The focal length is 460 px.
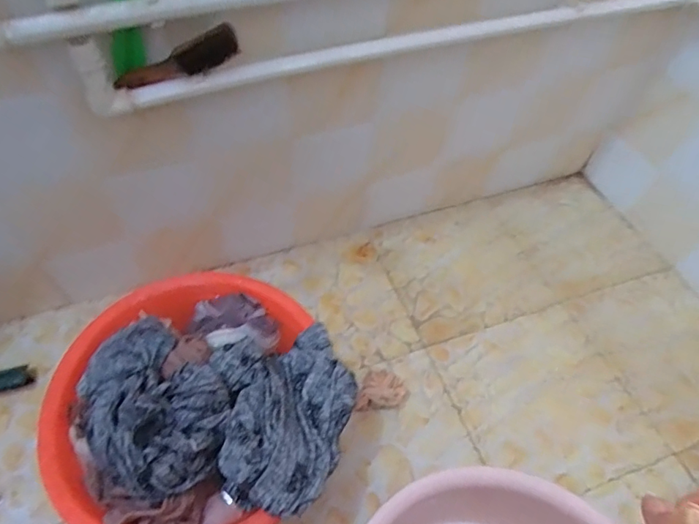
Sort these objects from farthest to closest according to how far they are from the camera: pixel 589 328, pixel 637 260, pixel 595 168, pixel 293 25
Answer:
pixel 595 168
pixel 637 260
pixel 589 328
pixel 293 25

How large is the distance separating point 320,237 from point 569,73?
1.779 feet

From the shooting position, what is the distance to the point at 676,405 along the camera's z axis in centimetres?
80.3

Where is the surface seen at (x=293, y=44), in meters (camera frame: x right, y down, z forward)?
(-0.072, -0.278, 0.587)

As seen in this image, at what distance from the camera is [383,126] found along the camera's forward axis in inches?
32.39

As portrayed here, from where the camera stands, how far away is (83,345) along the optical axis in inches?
25.66

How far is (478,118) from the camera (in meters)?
0.876

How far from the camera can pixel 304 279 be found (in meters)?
0.904

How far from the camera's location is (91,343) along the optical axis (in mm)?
656

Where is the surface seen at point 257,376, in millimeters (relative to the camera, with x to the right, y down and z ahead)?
(-130, 160, 643)

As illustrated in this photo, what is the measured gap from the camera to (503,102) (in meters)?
0.857

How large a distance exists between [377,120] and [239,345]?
17.48 inches

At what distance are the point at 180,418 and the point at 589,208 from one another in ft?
3.011

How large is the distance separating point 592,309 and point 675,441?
242 millimetres

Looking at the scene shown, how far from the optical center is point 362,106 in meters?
0.768

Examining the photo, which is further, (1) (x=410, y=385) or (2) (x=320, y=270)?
(2) (x=320, y=270)

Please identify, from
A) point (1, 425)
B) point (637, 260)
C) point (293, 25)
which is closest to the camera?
point (293, 25)

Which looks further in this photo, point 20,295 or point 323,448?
point 20,295

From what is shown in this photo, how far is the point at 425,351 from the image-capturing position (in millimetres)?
839

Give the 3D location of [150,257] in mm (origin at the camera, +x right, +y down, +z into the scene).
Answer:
(-374, -8, 850)

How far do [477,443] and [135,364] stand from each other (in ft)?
1.738

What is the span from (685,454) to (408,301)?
1.617 ft

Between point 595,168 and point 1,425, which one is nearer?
point 1,425
